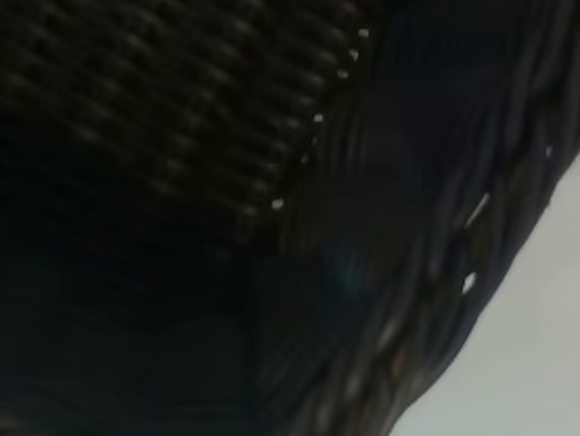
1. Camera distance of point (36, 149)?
The distance between the lens and point (36, 149) is 0.249 m.
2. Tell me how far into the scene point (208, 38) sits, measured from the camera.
Point (208, 38) lies at roughly 0.254 m from the camera.
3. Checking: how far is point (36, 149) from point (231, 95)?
Point (36, 149) and point (231, 95) are 0.047 m apart.
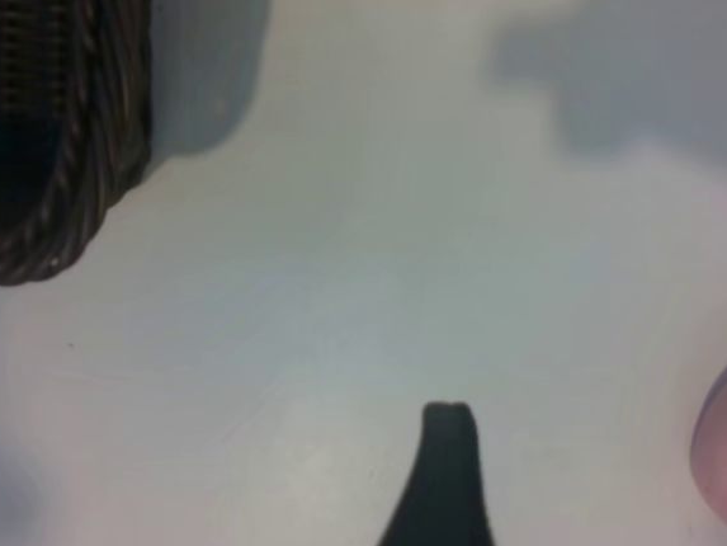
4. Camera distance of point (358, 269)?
The distance between the lens and point (358, 269) is 0.255 m.
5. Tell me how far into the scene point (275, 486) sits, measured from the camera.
Point (275, 486) lies at roughly 0.273 m from the camera.
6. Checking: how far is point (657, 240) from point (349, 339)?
Point (657, 240) and point (349, 339) are 0.122 m apart.
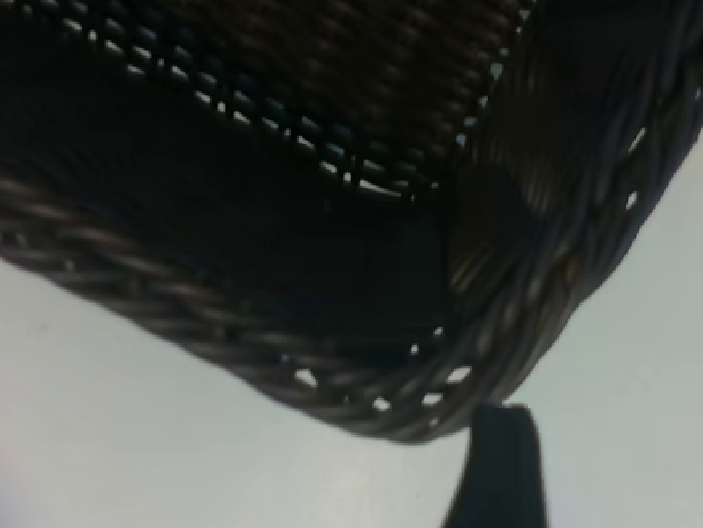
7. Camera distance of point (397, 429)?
The distance between the lens and point (397, 429) is 0.174 m.
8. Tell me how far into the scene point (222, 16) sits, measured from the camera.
Point (222, 16) lies at roughly 0.250 m from the camera.
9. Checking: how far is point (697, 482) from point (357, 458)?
Point (697, 482) and point (357, 458) are 0.106 m apart.
